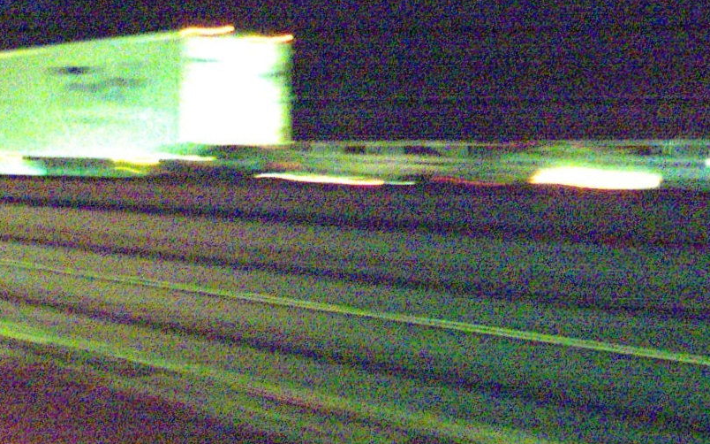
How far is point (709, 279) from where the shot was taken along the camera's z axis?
2.66 metres

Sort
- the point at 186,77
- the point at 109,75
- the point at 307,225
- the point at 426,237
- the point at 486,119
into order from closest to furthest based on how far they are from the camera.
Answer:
the point at 426,237 → the point at 307,225 → the point at 186,77 → the point at 109,75 → the point at 486,119

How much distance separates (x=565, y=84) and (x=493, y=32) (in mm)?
9891

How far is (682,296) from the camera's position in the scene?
9.05 ft

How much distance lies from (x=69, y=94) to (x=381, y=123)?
179 ft

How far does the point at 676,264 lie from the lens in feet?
8.80

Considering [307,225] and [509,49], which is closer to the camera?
[307,225]

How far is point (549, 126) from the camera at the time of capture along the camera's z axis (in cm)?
5562

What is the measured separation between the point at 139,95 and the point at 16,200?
54.1 ft

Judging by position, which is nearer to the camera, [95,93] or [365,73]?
[95,93]

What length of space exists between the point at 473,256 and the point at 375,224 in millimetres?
380

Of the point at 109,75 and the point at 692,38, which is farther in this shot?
the point at 692,38

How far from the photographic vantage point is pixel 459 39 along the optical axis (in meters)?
77.6

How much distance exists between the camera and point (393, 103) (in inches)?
2604

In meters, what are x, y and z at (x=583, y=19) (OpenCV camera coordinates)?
(17.84, -15.69, 71.49)

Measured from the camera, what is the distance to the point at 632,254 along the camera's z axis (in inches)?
107

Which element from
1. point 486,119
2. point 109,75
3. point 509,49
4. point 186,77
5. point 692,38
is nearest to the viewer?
point 186,77

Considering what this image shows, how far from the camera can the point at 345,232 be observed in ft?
10.7

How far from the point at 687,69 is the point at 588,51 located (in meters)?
7.29

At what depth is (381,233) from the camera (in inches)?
126

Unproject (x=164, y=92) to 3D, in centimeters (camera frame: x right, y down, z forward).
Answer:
(-446, -293, 2009)

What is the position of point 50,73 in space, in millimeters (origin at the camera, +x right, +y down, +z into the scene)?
(-8113, -3814, 22498)

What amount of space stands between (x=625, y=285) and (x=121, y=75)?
19.6 meters
